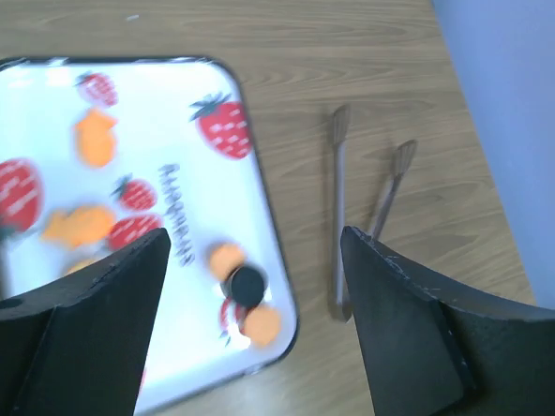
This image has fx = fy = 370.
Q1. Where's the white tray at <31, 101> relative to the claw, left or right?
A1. Left

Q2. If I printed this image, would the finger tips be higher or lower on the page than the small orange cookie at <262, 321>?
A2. Higher

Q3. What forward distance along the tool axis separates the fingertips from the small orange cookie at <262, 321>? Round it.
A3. ~6 centimetres

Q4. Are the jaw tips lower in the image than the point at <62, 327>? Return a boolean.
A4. False

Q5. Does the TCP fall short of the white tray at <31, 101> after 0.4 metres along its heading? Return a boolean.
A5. False

